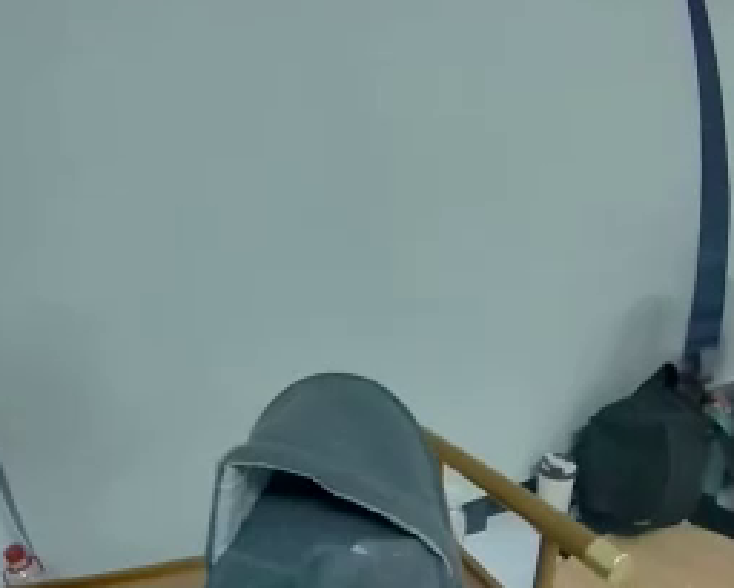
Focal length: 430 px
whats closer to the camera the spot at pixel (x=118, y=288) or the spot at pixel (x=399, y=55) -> the spot at pixel (x=118, y=288)
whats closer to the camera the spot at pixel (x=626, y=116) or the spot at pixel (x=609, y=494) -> the spot at pixel (x=609, y=494)
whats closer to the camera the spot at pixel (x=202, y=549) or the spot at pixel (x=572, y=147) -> the spot at pixel (x=202, y=549)
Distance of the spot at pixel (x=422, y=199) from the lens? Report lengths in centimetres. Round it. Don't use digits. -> eighty-one centimetres
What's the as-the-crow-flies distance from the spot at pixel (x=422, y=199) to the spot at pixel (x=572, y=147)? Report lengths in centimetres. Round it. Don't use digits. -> forty centimetres
